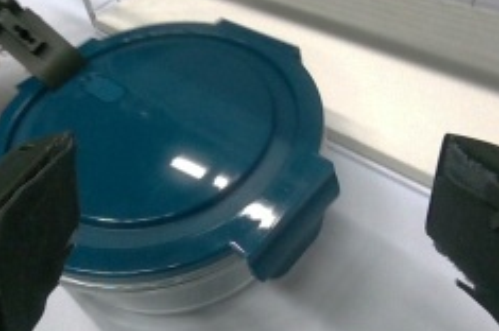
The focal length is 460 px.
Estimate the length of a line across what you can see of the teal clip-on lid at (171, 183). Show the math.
True span ≈ 14.1 cm
Opposite edges: (113, 36), (217, 300)
Apparent span = √((217 − 113)² + (300 − 36)²) = 284 px
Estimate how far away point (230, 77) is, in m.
0.211
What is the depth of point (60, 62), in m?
0.220
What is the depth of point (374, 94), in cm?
26.8
